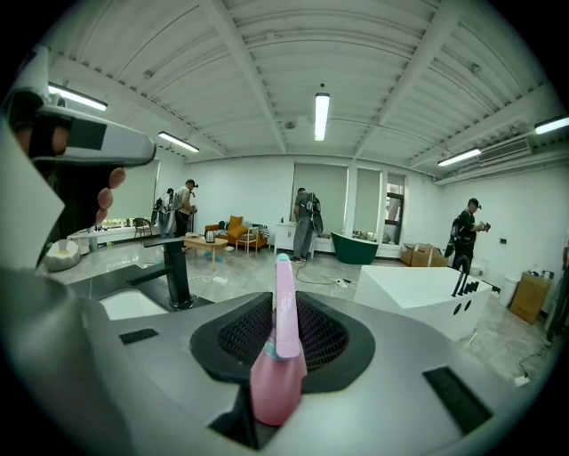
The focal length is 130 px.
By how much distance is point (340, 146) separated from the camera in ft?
9.69

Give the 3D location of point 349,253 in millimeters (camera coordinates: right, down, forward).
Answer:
(1486, 594, 2877)

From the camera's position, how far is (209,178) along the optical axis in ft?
12.96

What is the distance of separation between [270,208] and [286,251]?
128.7 cm

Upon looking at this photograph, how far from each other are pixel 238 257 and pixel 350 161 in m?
3.77

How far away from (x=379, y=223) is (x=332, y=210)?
1454mm

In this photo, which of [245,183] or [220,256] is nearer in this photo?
[220,256]

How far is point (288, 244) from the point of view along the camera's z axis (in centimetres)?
316.7

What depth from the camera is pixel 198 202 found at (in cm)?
408.1

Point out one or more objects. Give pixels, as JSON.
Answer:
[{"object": "spray bottle", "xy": [276, 383]}]

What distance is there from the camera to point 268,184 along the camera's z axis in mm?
3703

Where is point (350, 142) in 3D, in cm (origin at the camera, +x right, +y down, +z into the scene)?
(153.7, -200.2, 265.1)

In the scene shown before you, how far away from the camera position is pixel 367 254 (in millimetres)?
2872

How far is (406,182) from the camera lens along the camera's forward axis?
303.1 centimetres

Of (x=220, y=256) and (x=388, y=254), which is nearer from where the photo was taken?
(x=220, y=256)

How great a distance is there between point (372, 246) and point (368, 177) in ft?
6.32

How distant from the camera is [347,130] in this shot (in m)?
2.25

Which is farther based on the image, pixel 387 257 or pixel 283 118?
pixel 387 257
